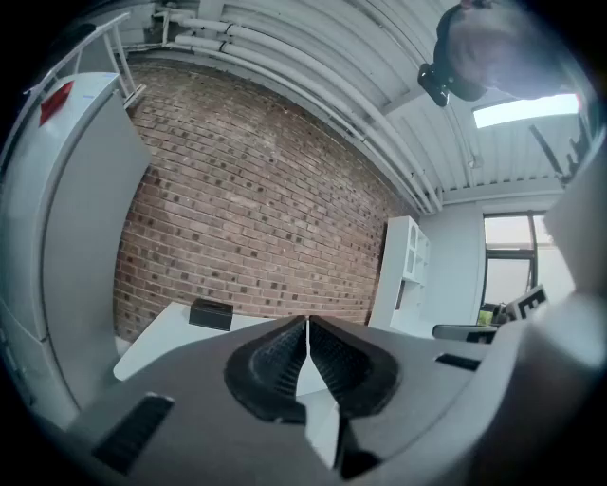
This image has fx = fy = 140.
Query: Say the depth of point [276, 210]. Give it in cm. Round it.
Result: Close to 95 centimetres.
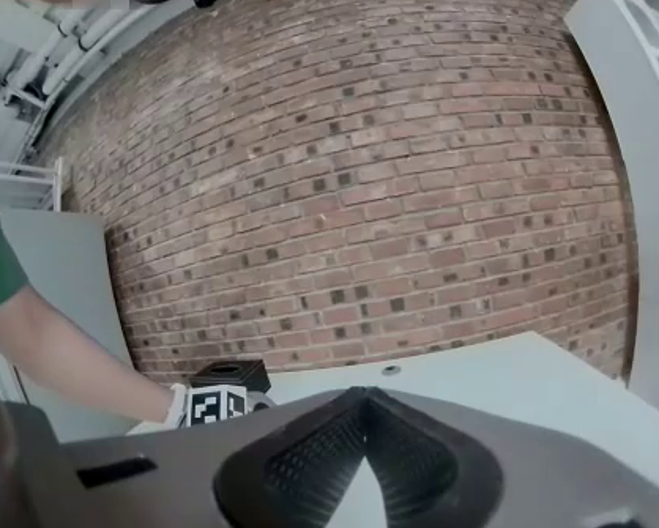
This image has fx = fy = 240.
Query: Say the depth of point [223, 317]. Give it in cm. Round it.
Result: Close to 83 centimetres.
